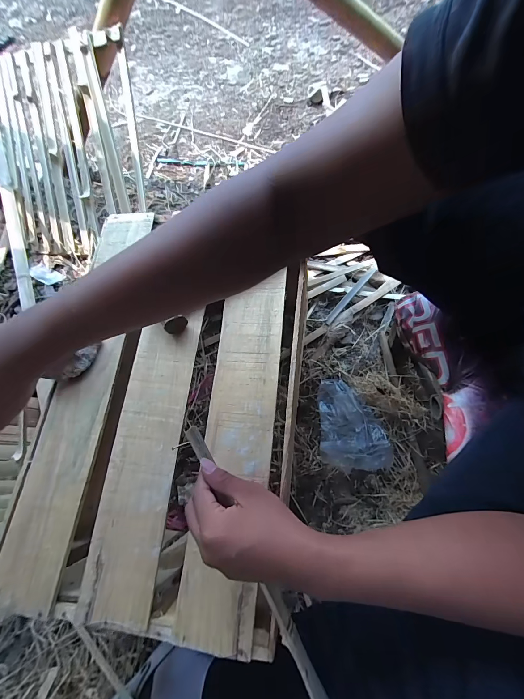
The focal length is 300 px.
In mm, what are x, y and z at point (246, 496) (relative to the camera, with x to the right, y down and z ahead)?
(-16, 148, 302)

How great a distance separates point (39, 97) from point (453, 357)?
1.152m

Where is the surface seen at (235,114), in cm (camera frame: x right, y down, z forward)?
(-9.7, -87.0, 111.8)

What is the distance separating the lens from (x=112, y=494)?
387mm

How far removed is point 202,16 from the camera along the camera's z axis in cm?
132.9

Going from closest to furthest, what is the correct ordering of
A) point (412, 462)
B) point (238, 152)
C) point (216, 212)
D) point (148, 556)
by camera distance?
point (216, 212)
point (148, 556)
point (412, 462)
point (238, 152)

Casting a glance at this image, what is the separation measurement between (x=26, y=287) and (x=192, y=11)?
1.516 metres

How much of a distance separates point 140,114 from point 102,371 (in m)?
1.169

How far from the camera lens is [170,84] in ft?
3.926

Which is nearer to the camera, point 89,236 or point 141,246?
point 141,246

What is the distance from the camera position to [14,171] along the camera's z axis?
91.0 cm

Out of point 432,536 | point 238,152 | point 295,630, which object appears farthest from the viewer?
point 238,152

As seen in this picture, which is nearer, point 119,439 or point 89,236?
point 119,439

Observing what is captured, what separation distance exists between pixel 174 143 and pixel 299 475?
1161 millimetres

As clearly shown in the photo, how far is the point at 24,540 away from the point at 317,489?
516 millimetres

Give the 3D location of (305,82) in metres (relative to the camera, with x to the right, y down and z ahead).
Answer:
(0.162, -1.005, 1.136)

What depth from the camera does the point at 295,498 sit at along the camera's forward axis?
67.2 cm

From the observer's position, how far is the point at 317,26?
1241mm

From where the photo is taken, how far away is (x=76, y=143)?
2.595 feet

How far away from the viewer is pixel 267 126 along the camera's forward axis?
109.5 centimetres

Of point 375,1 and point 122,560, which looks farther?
point 375,1

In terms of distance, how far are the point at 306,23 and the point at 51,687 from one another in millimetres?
2166

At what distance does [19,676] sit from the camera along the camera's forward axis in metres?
0.577
